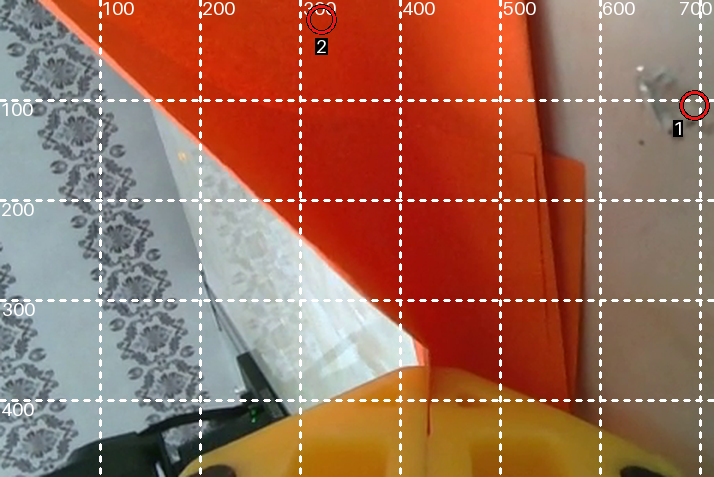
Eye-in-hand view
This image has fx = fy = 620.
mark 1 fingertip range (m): 0.061
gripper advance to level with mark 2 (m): 0.013
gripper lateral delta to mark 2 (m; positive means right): -0.015
